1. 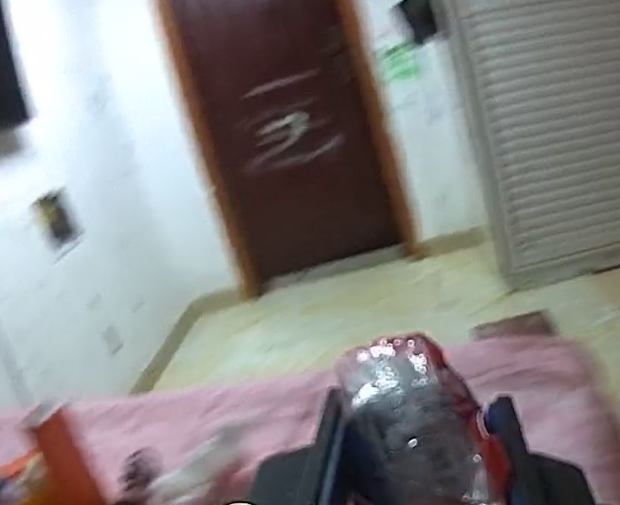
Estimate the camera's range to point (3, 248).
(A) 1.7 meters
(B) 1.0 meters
A
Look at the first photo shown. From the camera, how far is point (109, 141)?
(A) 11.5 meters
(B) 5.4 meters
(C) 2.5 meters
C
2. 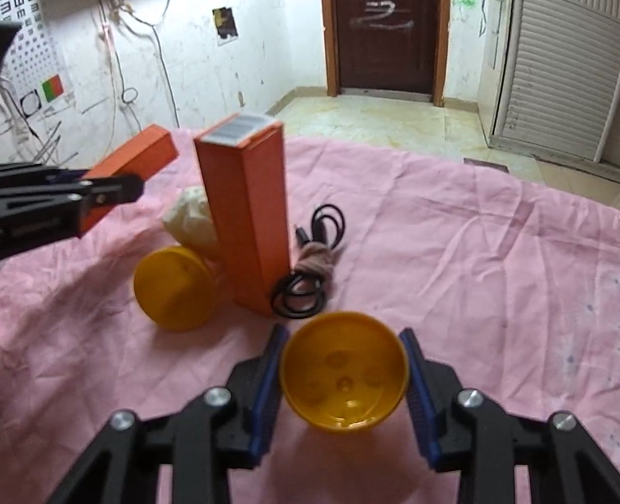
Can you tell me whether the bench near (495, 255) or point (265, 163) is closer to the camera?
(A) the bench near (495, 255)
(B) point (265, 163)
B
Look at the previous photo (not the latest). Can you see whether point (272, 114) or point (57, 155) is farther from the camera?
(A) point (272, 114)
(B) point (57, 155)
A
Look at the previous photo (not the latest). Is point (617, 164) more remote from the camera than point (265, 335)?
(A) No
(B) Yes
A
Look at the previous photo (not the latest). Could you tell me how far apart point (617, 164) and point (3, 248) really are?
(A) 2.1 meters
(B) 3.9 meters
A
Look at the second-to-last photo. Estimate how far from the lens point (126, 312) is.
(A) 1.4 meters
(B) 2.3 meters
B
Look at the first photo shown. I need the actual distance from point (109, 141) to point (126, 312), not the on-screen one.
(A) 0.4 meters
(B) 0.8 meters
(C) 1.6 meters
B
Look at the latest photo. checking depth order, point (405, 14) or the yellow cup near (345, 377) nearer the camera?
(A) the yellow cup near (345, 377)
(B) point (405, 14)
A
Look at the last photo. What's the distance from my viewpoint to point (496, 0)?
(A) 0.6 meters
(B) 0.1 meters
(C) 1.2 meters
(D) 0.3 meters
C
